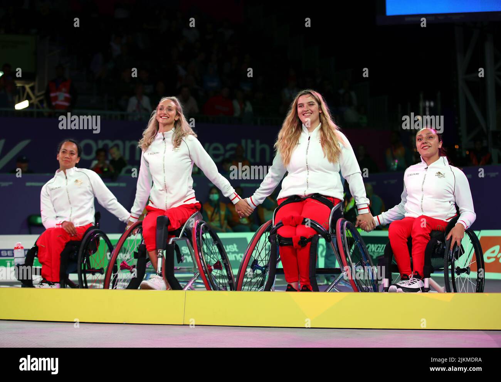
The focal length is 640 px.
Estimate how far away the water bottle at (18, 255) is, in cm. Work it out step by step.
Edge pixels: (18, 242), (20, 265)
True size ≈ 20.1 cm
Size in the image = √((20 − 18)² + (265 − 242)²) = 23 px
Distance = focal length × true size ÷ size in the image = 640 × 20.1 ÷ 23 = 559.3 cm
